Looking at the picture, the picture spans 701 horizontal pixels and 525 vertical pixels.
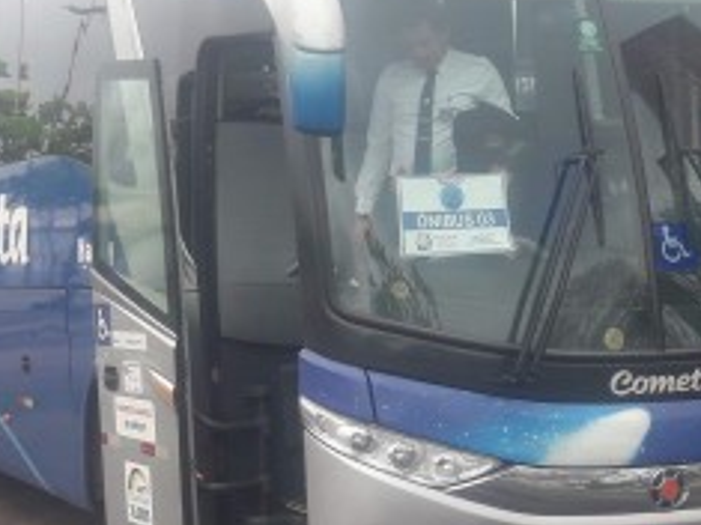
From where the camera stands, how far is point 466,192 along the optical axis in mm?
5210

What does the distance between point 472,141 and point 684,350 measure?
1.06m

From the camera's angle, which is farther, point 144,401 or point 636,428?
point 144,401

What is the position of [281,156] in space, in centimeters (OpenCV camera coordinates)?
(-31, -48, 634)

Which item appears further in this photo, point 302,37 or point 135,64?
point 135,64

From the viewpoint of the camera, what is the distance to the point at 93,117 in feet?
22.8

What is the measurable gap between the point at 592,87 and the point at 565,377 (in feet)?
3.67

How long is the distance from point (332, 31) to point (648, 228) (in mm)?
1390

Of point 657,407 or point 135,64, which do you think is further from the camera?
point 135,64

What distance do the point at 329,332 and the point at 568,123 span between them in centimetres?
116

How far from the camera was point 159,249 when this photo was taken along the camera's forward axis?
6.07 m

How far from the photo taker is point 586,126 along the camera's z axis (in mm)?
5330

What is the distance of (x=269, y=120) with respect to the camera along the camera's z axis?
243 inches

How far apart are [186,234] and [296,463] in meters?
1.12

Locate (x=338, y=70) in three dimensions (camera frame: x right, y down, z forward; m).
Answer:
(-0.05, -0.64, 4.72)

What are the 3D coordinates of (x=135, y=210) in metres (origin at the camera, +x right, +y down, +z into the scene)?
(-0.98, -0.24, 6.35)

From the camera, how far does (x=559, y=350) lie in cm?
503

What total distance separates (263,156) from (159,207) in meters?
0.56

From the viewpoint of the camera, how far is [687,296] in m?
5.25

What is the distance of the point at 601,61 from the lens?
5.46 metres

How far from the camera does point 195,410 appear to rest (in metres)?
5.84
